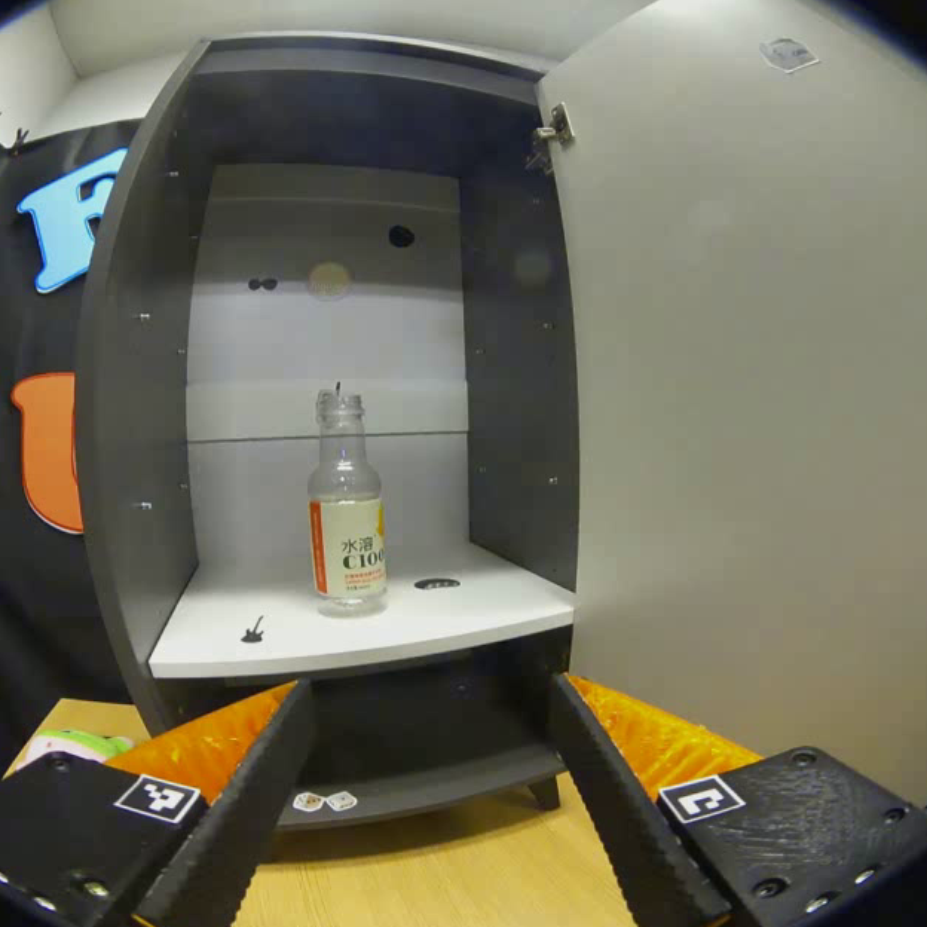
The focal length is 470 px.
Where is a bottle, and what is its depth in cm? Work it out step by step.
Pixel: (340, 486)
Edge pixels: (310, 501), (381, 497)
Apparent span = sqrt((381 - 310)^2 + (501 - 497)^2) = 71 px
Real span: about 5.7 cm
Depth = focal length * real span / apparent span = 470 * 5.7 / 71 = 37.7 cm
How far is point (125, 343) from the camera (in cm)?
26.9
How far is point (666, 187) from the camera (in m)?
0.241
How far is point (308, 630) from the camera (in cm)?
32.9
